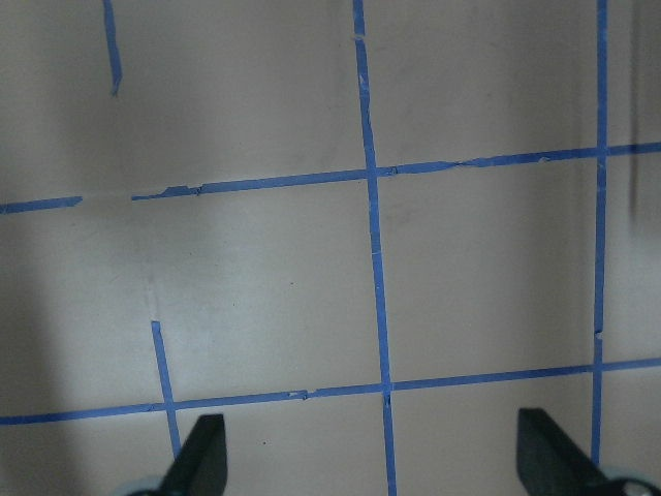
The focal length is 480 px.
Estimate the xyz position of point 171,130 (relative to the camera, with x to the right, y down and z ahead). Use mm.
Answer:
(-163, -119, 488)

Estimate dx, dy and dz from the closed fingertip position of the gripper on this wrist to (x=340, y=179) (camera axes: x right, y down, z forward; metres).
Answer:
(-0.004, -0.129, 0.339)

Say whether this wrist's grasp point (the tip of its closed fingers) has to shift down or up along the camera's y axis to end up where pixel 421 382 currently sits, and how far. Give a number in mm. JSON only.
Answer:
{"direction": "down", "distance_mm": 95}

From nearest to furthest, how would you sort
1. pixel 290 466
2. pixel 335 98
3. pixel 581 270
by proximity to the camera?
1. pixel 335 98
2. pixel 581 270
3. pixel 290 466

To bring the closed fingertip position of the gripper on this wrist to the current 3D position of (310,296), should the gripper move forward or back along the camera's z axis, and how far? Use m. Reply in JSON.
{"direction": "forward", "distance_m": 0.363}

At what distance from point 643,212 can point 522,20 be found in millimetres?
238

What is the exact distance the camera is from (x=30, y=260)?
512 mm

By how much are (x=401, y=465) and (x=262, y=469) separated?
0.162m

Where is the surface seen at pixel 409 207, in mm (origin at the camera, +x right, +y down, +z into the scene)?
(81, -43, 505)

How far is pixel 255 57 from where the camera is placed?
475mm

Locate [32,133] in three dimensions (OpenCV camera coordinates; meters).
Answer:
(-0.306, -0.116, 0.487)

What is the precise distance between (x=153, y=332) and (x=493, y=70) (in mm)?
451

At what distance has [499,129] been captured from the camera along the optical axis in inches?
19.32

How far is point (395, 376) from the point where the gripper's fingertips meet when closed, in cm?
39.6

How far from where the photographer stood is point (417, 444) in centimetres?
55.8

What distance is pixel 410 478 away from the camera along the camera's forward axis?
22.30 inches

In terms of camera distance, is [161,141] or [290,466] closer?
[161,141]

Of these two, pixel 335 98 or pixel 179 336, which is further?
pixel 179 336

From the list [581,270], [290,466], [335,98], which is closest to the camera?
[335,98]

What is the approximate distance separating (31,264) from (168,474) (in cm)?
49.2

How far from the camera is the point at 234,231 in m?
0.508

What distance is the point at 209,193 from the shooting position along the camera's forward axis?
501 millimetres

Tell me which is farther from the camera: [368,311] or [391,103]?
[368,311]

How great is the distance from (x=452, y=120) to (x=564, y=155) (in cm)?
12.2

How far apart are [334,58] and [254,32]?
0.082 m

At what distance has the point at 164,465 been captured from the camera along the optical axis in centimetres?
56.0

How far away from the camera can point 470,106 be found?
486mm
